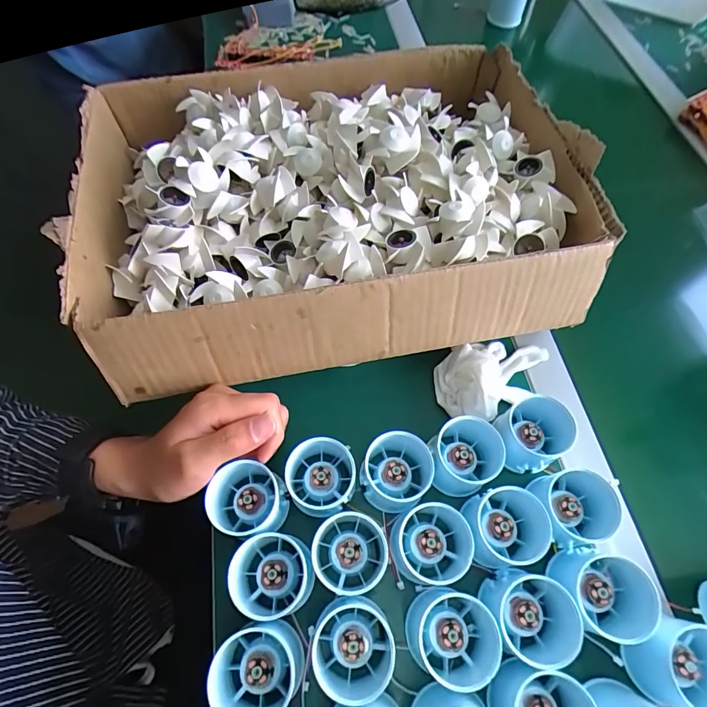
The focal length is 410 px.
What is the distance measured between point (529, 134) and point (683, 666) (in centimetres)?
44.2

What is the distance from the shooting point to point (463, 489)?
0.342 metres

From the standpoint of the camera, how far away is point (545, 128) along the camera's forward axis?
389 mm

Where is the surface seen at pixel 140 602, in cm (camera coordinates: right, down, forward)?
(-23.0, 26.9, 44.8)

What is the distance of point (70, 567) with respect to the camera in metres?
0.451

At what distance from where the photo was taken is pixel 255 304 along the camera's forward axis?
290mm

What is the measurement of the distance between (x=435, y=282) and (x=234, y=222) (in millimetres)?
183

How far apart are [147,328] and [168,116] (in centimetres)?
28.8

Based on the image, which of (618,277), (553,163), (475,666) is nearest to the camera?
(475,666)

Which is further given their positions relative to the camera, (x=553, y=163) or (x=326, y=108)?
(x=326, y=108)

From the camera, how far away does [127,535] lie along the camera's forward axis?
33.5cm

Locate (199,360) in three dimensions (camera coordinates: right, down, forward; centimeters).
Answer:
(-11.6, 0.6, 31.2)

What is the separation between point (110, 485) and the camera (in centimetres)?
31.5

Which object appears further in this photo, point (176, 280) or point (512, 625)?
point (176, 280)

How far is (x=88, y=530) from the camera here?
479 mm

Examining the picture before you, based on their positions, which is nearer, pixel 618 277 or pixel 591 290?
pixel 591 290

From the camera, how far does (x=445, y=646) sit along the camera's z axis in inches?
10.89

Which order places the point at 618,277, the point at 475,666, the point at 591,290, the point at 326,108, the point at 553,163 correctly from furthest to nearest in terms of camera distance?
the point at 618,277 > the point at 326,108 > the point at 553,163 > the point at 591,290 > the point at 475,666

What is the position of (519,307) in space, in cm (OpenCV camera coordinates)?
(13.5, -3.7, 33.6)

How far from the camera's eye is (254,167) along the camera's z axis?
0.375 meters

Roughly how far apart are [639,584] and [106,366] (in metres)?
0.419

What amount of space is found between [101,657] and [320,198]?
0.497m

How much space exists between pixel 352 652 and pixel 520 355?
0.283 metres
